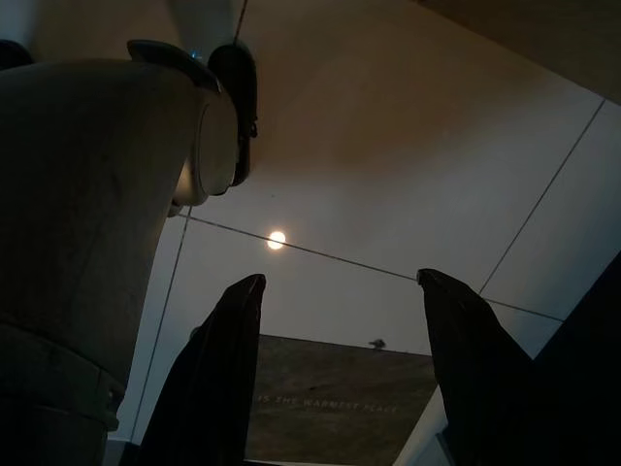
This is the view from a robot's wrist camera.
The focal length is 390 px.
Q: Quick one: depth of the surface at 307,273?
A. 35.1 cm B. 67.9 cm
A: B. 67.9 cm
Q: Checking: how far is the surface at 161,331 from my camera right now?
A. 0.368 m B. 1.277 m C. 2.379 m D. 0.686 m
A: D. 0.686 m
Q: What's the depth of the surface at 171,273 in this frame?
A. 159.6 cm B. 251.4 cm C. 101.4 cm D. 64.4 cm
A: D. 64.4 cm
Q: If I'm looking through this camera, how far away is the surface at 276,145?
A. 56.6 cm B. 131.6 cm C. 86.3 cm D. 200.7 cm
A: A. 56.6 cm
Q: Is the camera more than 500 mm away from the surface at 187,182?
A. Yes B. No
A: B. No
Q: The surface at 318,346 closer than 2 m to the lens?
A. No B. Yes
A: B. Yes
